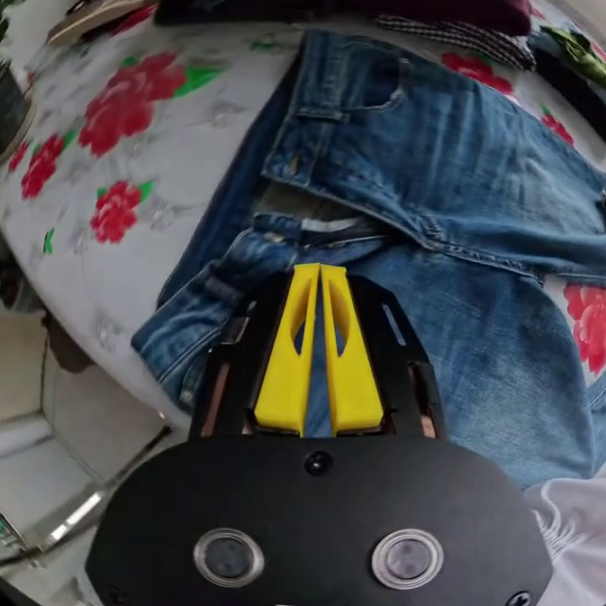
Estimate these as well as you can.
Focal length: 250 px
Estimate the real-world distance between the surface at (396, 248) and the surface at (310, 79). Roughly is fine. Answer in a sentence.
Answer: The straight-line distance between the surface at (396, 248) and the surface at (310, 79) is 8in.
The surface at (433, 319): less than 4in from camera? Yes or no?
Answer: no
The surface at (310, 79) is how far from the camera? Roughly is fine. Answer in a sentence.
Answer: The distance between the lens and the surface at (310, 79) is 8in.
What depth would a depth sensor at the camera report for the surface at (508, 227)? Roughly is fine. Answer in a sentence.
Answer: From the lens, the surface at (508, 227) is about 7in away.
